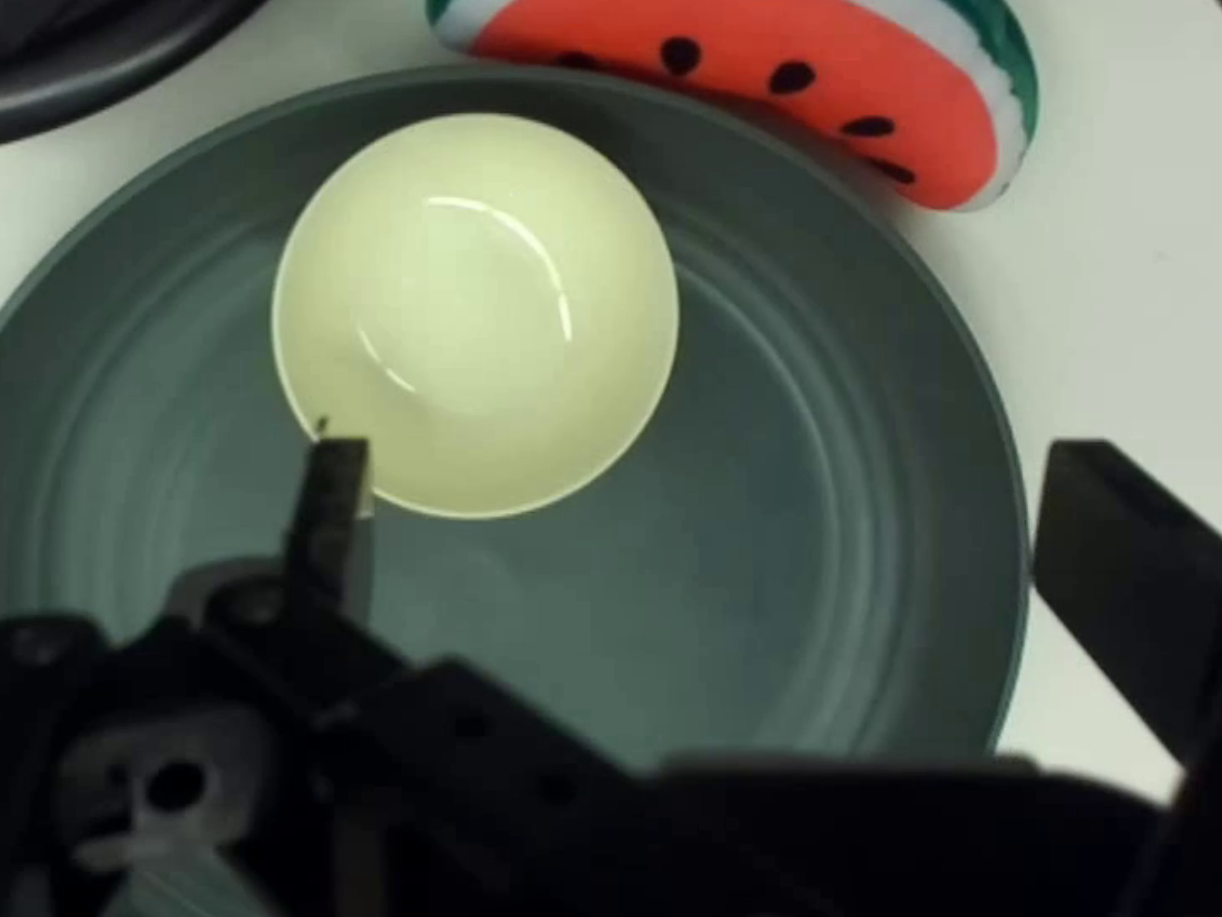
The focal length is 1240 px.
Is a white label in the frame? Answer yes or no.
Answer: No.
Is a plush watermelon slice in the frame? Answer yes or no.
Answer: Yes.
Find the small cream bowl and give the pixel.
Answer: [473, 303]
